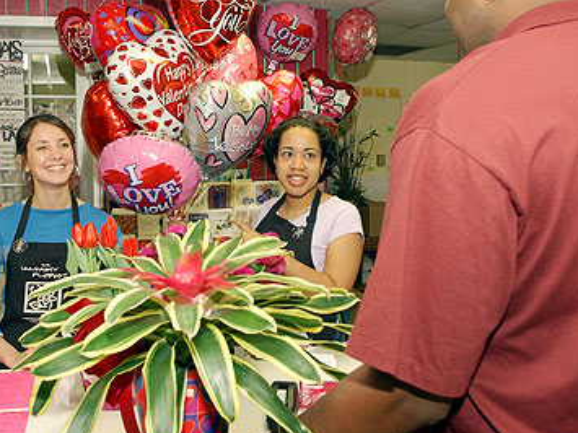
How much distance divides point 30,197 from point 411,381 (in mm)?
1718

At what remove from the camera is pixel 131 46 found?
101 inches

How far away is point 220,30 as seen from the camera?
8.78ft

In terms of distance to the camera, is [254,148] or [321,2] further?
[321,2]

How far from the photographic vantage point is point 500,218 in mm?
636

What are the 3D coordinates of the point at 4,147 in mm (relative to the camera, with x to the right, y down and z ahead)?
(-1975, -477, 3770)

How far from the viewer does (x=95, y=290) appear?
0.88m

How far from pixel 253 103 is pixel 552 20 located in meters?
2.01

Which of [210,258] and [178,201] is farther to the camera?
[178,201]

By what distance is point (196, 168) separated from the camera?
2.63 metres

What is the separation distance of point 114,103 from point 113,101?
17mm

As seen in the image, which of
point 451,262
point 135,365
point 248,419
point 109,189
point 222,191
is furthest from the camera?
point 222,191

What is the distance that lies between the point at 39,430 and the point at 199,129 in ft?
5.09

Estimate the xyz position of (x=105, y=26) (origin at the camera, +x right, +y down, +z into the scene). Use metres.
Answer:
(-0.90, -0.93, 2.69)

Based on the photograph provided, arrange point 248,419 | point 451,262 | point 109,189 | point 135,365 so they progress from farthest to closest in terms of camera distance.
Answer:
point 109,189 > point 248,419 > point 135,365 > point 451,262

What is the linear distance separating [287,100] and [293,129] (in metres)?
0.79

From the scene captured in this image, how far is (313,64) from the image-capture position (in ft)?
14.7

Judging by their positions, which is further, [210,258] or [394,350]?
[210,258]

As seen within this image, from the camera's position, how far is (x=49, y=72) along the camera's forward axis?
155 inches

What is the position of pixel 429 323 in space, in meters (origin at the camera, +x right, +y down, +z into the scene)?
(0.15, 0.11, 0.66)

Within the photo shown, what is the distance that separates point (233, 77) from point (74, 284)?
2.23 m

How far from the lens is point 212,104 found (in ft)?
8.20

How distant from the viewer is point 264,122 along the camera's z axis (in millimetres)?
2772
